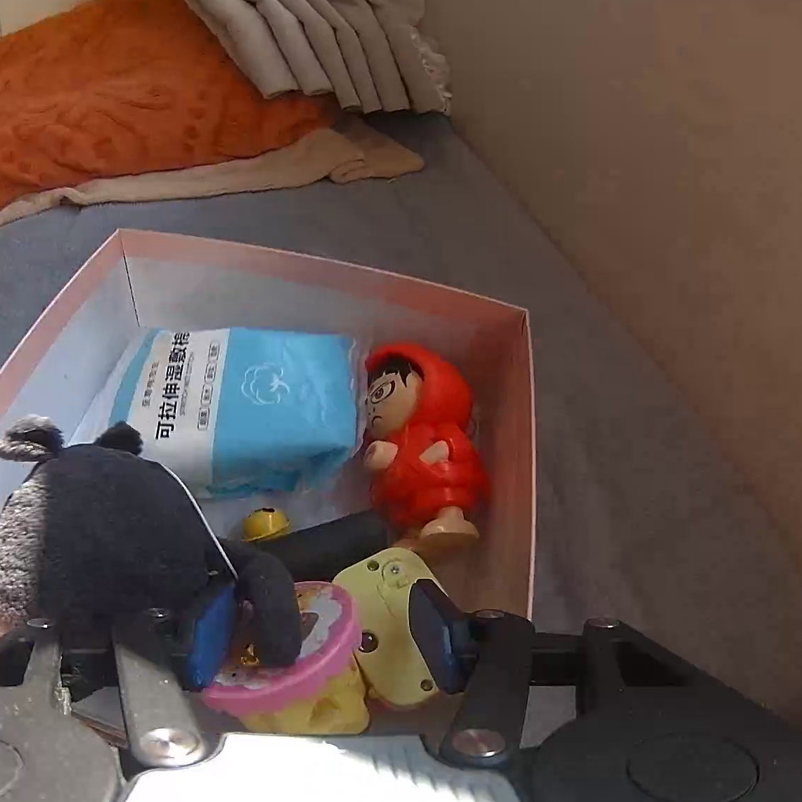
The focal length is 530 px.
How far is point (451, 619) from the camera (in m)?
0.097
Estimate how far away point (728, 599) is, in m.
0.189
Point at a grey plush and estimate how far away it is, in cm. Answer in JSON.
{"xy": [53, 549], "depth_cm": 11.8}
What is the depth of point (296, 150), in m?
0.377
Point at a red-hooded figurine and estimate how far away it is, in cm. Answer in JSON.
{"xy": [428, 482], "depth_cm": 18.4}
